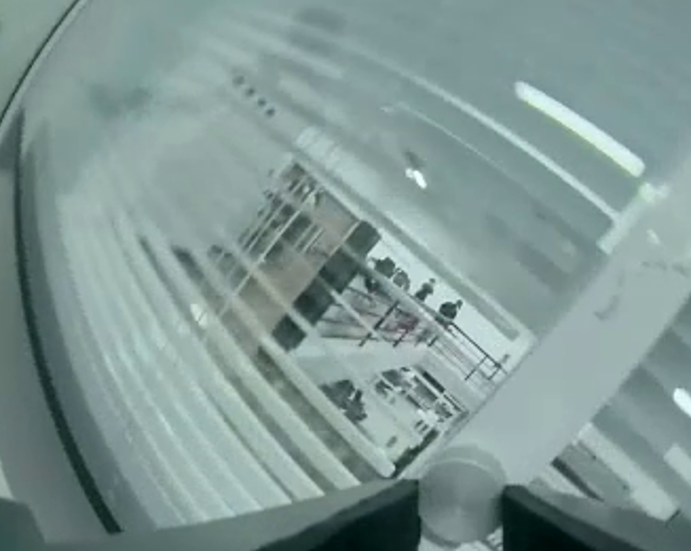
Is the small round translucent knob near (x=461, y=495) set back farther from the camera than the spot at (x=499, y=178)?
no
I want to know how far the spot at (x=493, y=161) is from the camera. (in centimetres) No need to be exact. Spell it out.
fourteen centimetres
Please verify whether the lens is less than 20 centimetres from the spot at (x=474, y=457).
yes
